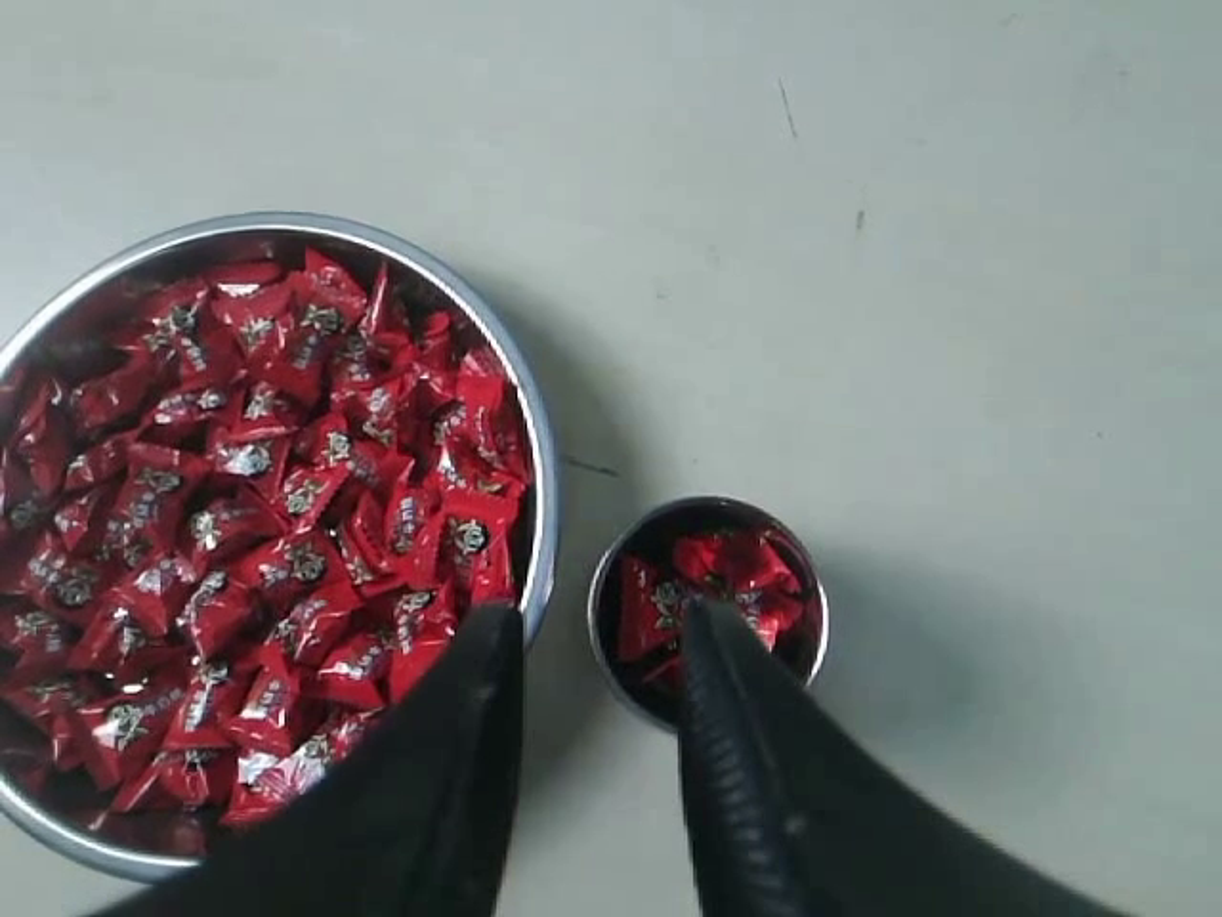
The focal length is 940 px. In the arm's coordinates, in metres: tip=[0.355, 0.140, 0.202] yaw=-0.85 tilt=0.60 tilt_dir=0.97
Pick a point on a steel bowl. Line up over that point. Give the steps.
Steel bowl: pixel (142, 849)
Where the gripper would land: (696, 647)
Offset right in the picture: about -0.175 m
Offset up in the picture: about -0.063 m
Picture right, in the arm's axes = (cos(yaw), sin(yaw)) = (cos(-0.85), sin(-0.85)) = (0.660, -0.751)
Picture up, in the arm's axes = (-sin(yaw), cos(yaw)) = (0.751, 0.660)
Move = offset right * picture right + offset up * picture up = -0.175 * (0.660, -0.751) + (-0.063) * (0.751, 0.660) = (-0.163, 0.090) m
Goal = tip + move = (0.355, 0.140) + (-0.163, 0.090) = (0.192, 0.230) m
Distance to move = sqrt((-0.163)^2 + 0.090^2) = 0.186 m
Lined up to begin with (within 0.02 m)? 0.186 >= 0.02, so no
